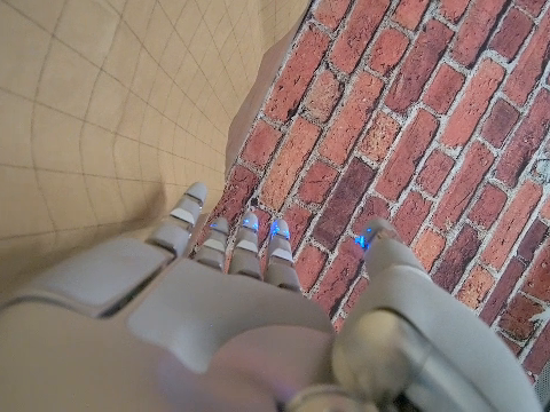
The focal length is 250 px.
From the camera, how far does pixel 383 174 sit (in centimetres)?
53.5

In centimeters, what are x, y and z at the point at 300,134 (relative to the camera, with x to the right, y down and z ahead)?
(5.3, -13.6, 53.2)

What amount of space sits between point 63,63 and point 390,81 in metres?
0.56

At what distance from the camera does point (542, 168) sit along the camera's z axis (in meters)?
0.55

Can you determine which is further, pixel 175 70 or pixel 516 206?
pixel 516 206

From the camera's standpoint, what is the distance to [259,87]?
440 mm

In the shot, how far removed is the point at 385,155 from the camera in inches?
21.00

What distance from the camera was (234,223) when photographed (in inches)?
21.33

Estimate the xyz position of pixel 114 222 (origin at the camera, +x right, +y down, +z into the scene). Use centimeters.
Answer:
(-8.9, 0.9, 13.9)

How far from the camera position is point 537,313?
1.821ft

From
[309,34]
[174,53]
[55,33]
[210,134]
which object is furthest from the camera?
[309,34]

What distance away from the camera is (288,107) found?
1.735 feet

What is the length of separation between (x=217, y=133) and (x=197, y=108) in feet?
0.27

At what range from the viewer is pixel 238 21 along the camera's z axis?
0.25m

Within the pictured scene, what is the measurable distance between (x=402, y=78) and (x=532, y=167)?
0.33 m

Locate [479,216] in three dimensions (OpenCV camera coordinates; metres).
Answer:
(0.434, 0.022, 0.546)

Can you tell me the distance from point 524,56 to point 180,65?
0.69 m

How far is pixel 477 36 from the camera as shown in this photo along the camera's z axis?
1.728 feet

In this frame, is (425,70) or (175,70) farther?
(425,70)

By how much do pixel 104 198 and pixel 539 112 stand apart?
2.537 ft

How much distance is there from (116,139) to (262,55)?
28.7 centimetres

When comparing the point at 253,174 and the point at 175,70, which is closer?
the point at 175,70

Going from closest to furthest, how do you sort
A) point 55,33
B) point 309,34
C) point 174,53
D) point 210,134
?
point 55,33 → point 174,53 → point 210,134 → point 309,34
